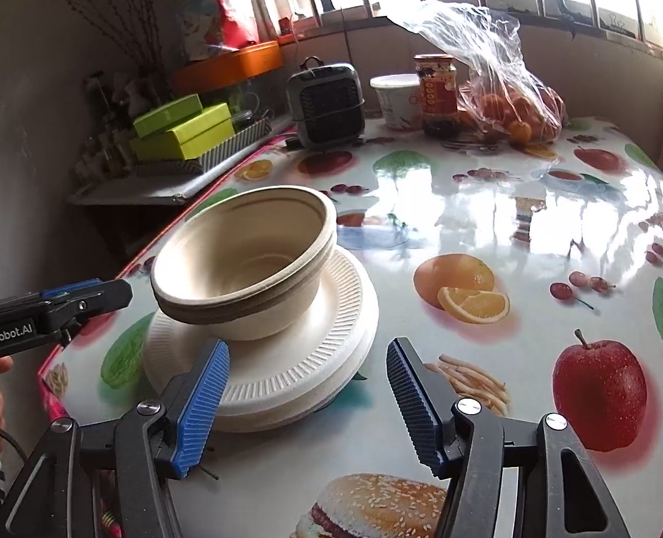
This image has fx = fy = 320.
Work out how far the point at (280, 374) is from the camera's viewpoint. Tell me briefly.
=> About 17.5cm from the camera.
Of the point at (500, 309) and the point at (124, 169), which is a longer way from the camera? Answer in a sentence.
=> The point at (124, 169) is more distant.
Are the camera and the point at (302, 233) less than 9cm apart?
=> No
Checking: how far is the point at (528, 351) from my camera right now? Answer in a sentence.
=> I'd estimate 17.4cm.
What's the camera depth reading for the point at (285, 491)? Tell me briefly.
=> Approximately 14.2cm.
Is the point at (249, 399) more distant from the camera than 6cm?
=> Yes
